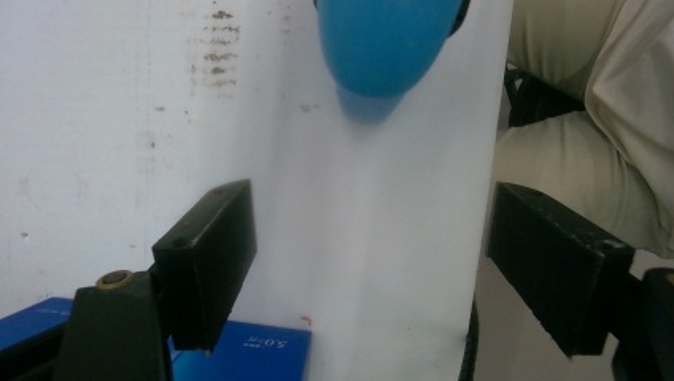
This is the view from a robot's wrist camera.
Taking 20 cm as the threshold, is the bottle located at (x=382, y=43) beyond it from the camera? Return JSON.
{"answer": false}
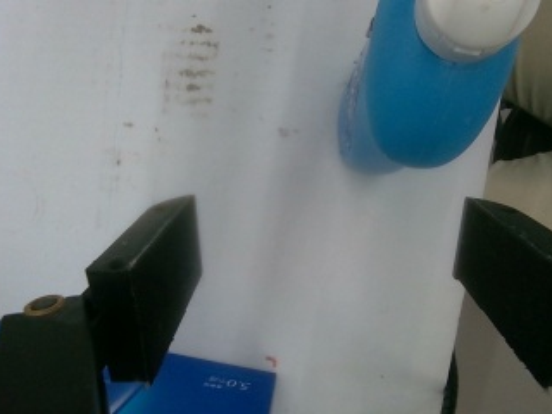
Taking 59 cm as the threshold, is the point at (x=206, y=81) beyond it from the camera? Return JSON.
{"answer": false}
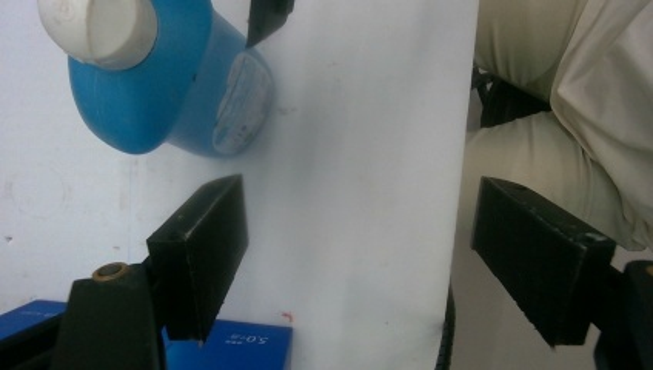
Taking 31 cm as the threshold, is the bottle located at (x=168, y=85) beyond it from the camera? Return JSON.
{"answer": false}
